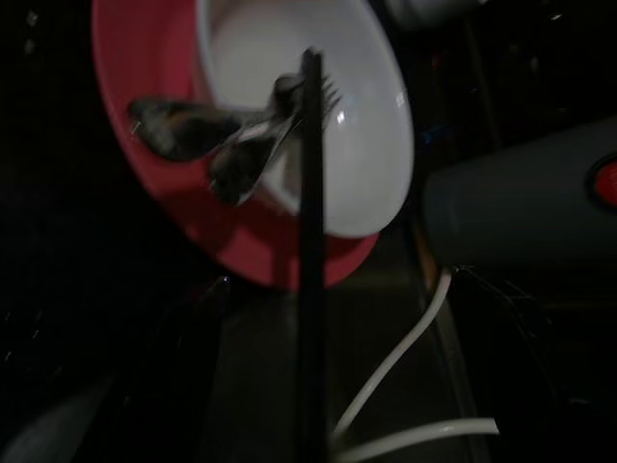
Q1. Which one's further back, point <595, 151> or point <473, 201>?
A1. Point <473, 201>, it's more distant.

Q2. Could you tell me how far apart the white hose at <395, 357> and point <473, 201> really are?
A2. 155 millimetres or so.

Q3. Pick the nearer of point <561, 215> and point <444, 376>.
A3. That's point <561, 215>.

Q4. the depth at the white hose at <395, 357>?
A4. Its depth is about 334 millimetres.

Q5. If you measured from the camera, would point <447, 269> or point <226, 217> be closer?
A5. point <226, 217>

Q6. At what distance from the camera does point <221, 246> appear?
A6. It's about 191 millimetres away.

